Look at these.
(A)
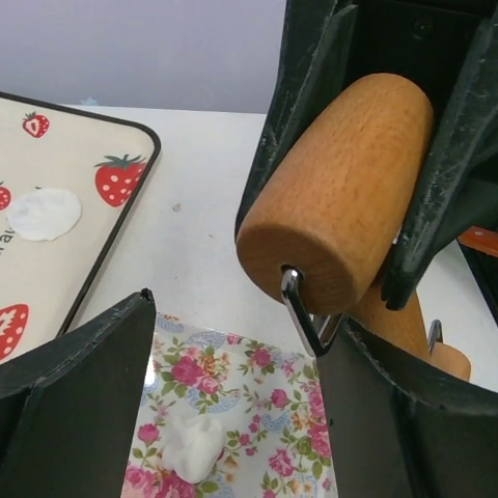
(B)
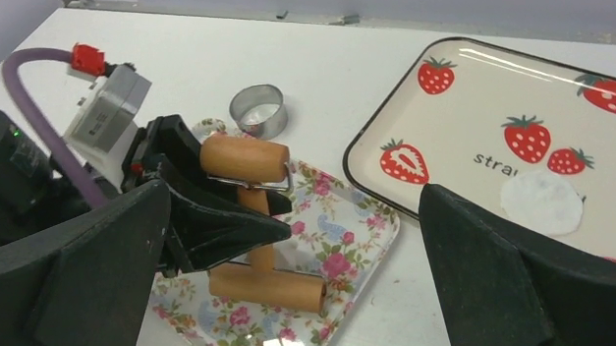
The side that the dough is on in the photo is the right.
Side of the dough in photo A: left.
